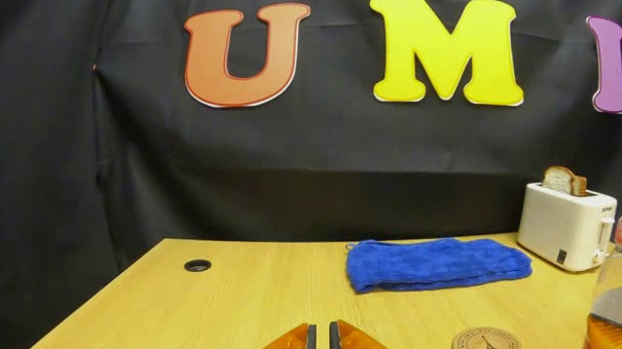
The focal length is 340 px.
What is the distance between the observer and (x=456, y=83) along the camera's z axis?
2.021ft

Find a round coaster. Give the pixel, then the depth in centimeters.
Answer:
(486, 347), 29.3 centimeters

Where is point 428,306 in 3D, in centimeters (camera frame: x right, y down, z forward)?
(16.7, 21.4, 40.8)

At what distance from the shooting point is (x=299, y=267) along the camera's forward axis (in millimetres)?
553

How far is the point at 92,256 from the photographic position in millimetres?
646

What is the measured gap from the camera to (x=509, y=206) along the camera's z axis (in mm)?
631

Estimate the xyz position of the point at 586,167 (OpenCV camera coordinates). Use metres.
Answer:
(0.655, -0.028, 0.570)

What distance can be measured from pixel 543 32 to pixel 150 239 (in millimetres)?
1115

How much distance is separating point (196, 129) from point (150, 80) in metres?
0.191

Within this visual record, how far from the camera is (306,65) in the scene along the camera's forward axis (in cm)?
66.5

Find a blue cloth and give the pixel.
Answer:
(436, 264)

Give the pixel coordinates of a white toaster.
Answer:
[566, 225]

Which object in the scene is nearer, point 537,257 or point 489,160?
point 537,257

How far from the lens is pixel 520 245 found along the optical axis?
1.893 feet

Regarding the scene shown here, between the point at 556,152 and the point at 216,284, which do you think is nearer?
the point at 216,284

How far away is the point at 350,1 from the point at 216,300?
2.403ft

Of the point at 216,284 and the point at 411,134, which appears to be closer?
the point at 216,284

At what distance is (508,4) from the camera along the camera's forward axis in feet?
1.846

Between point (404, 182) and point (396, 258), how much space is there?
0.653 feet

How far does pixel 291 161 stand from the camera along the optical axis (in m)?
0.667
